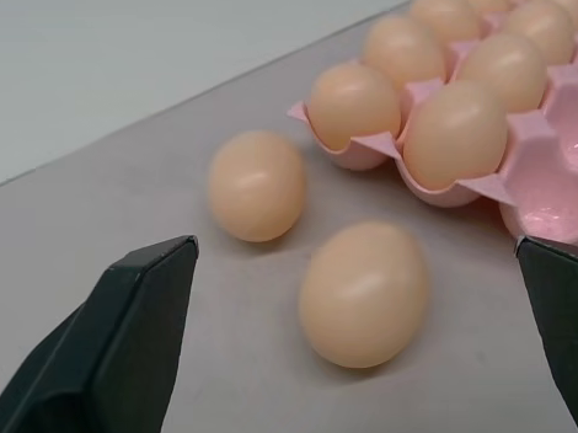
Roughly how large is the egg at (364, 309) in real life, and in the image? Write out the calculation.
Actual size ≈ 4.6 cm
Edge pixels: (364, 223), (364, 367)
Apparent size = 367 − 223 = 144 px
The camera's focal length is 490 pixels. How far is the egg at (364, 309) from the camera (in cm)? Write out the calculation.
Depth = focal length × actual size ÷ apparent size = 490 × 4.6 ÷ 144 = 15.7 cm
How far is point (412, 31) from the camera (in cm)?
22.7
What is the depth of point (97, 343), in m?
0.06
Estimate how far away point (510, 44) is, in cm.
20.9
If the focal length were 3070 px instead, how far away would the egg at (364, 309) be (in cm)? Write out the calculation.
Depth = focal length × actual size ÷ apparent size = 3070 × 4.6 ÷ 144 = 98.1 cm
